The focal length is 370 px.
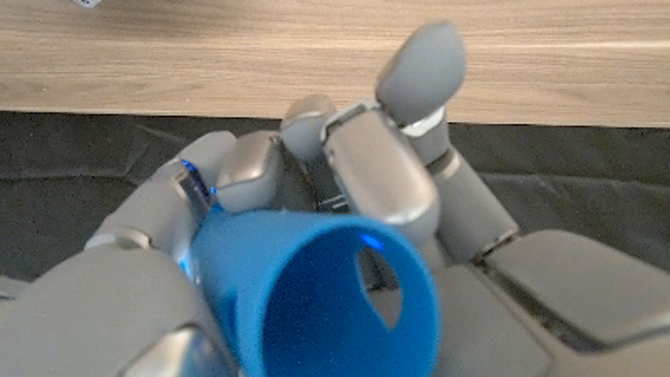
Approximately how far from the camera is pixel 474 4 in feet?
1.097

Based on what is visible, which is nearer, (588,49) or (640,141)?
(588,49)

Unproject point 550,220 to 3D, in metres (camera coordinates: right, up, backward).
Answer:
(0.273, -0.038, -0.499)

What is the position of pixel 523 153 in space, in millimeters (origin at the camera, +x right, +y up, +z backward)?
(251, 43, -524)

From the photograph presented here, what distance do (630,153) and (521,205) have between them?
0.512 feet

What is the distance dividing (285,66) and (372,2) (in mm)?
135

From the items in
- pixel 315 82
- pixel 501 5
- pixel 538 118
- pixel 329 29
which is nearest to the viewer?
pixel 501 5

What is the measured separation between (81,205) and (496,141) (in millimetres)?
645

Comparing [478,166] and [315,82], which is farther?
[478,166]

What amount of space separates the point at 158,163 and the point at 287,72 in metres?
0.278

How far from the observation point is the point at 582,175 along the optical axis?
514 millimetres

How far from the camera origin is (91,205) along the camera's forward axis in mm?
580

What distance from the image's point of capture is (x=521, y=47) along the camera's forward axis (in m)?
0.385

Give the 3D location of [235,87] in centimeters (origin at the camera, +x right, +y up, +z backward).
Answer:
(-13.3, 12.1, -48.4)

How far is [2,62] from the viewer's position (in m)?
0.461

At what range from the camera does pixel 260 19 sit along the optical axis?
363 millimetres

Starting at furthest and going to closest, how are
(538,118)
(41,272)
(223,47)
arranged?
1. (41,272)
2. (538,118)
3. (223,47)

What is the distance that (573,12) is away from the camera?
34.0 centimetres

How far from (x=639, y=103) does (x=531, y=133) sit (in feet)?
0.364

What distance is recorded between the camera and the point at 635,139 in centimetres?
52.4

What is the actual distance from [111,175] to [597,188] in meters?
0.709

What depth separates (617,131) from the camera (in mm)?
528

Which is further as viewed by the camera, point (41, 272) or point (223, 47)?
point (41, 272)
